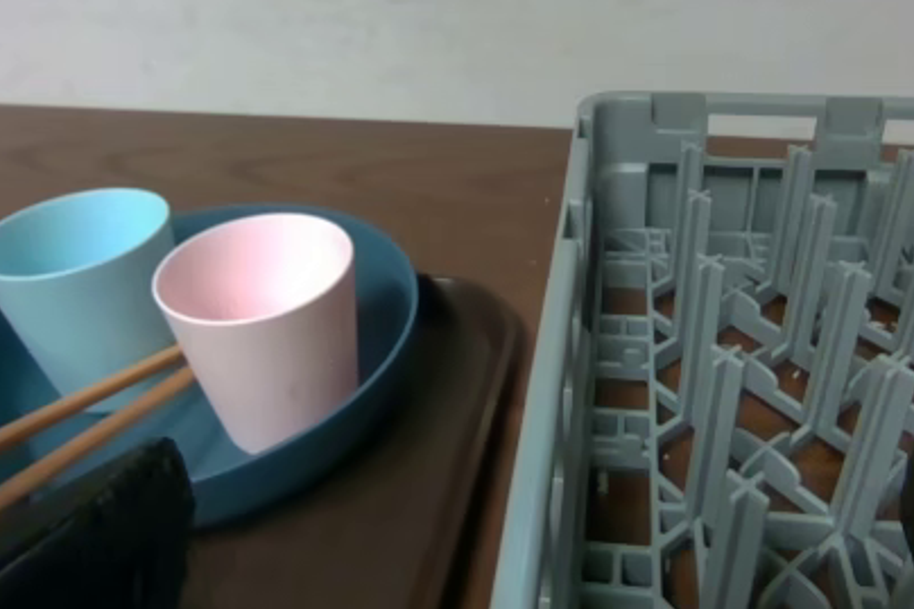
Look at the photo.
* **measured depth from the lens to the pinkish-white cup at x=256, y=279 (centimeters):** 31.2
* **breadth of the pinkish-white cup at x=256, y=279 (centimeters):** 6.5
